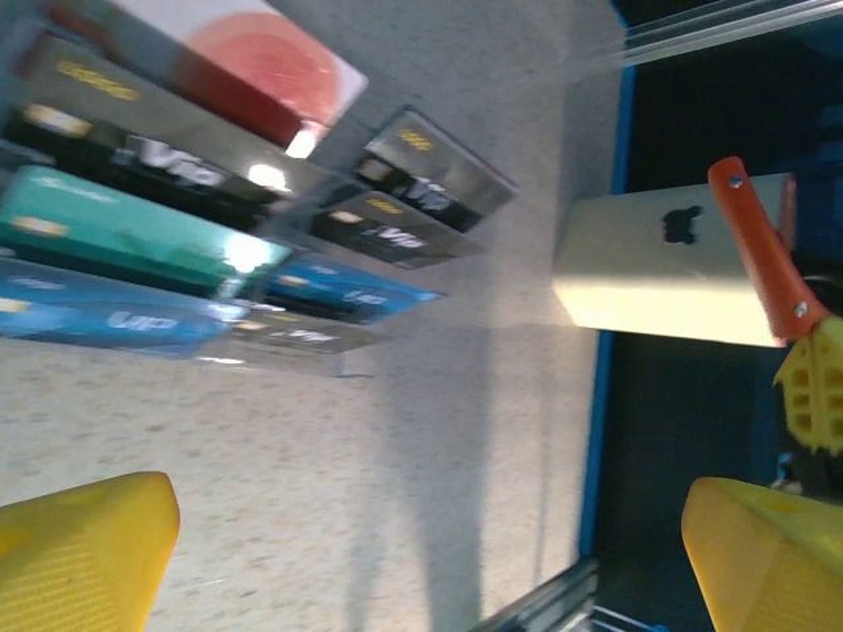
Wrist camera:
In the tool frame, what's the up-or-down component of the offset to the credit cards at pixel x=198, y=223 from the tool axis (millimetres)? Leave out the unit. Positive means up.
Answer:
22
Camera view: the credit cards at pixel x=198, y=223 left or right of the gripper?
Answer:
left
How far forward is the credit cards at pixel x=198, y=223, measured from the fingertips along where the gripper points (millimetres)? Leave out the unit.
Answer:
99
